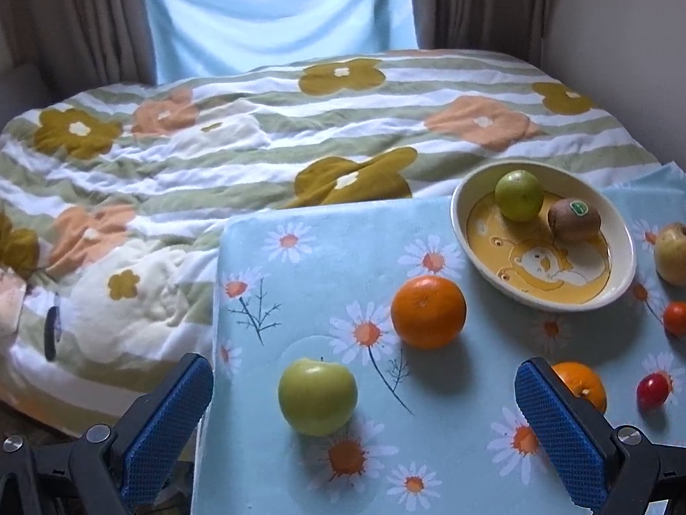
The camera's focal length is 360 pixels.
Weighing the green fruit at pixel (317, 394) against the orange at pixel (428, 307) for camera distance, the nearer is the green fruit.
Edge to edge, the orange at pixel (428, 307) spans 5.5 centimetres.
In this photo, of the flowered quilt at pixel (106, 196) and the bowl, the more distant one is the flowered quilt.
